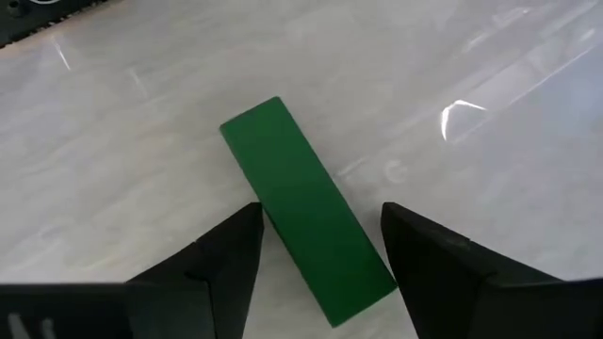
> Looking at this photo, what's the depth of the green block seen at (302, 224)?
Approximately 3.5 in
> Which way, and how far, should the hand shift sideways to be centered on the green block seen at (302, 224)?
Left by 0.4 in
